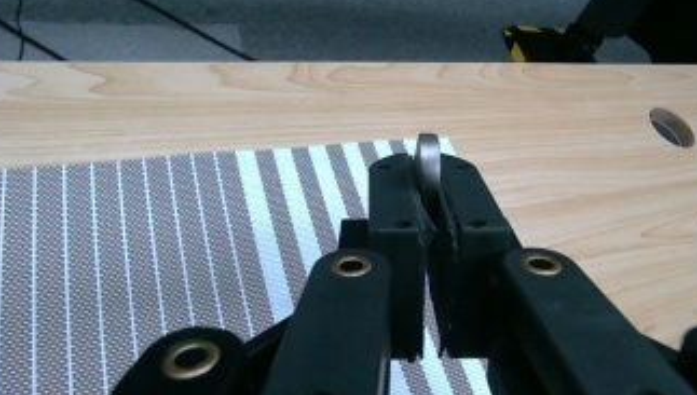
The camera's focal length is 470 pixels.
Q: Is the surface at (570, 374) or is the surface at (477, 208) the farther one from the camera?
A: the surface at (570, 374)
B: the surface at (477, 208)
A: B
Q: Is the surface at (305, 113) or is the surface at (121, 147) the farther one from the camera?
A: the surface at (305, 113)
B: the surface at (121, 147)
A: A
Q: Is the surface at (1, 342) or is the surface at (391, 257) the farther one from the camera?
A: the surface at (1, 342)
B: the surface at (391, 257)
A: A
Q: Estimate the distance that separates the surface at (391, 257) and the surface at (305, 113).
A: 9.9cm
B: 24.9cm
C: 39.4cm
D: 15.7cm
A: B
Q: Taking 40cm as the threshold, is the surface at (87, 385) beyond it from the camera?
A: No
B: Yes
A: A
